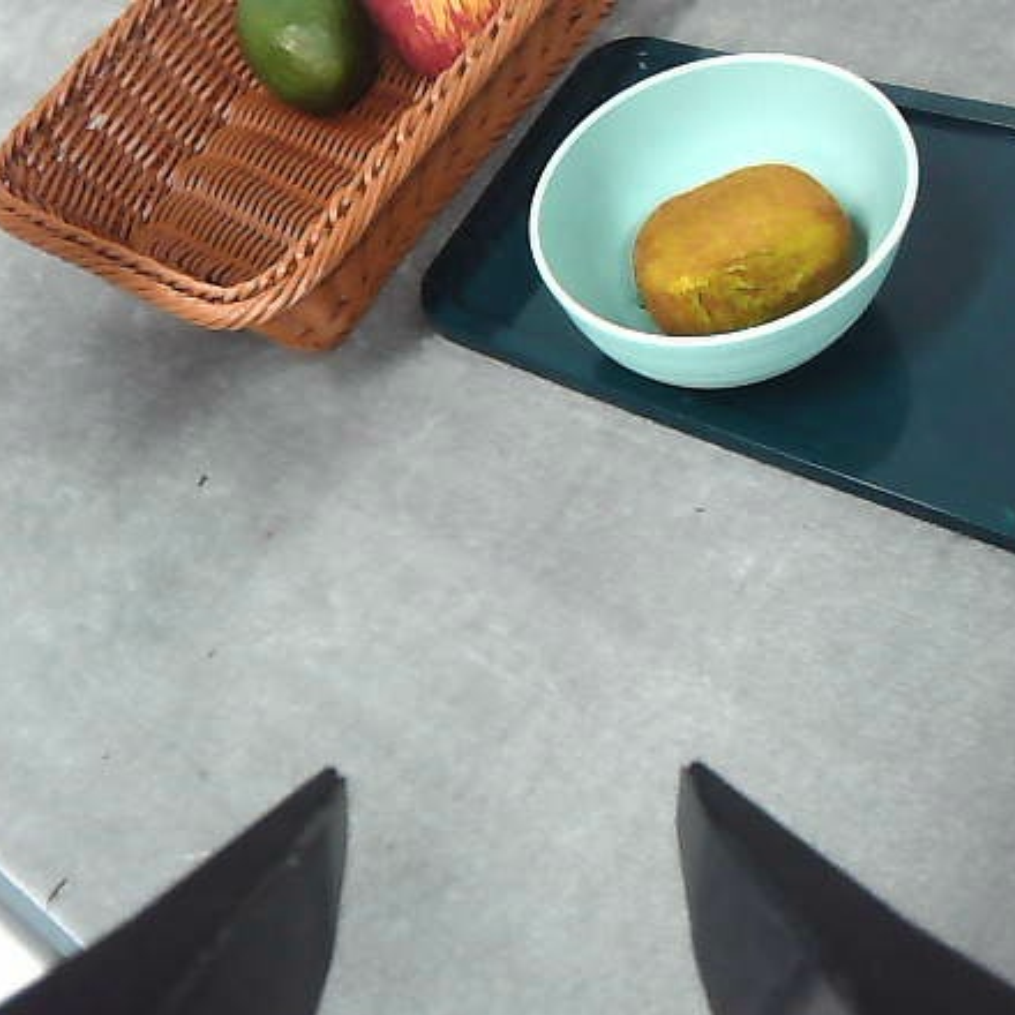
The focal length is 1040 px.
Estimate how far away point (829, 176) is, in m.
0.354
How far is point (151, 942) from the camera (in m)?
0.084
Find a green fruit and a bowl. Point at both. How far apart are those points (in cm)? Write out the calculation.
Green fruit: at (312, 47), depth: about 43.3 cm
Bowl: at (702, 121), depth: about 36.6 cm
Difference across the image: about 16.0 cm
Depth difference = 43.3 - 36.6 = 6.7 cm
Distance = sqrt(difference across the image^2 + depth difference^2) = sqrt(16.0^2 + 6.7^2) = 17.3 cm
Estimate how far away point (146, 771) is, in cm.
35.9
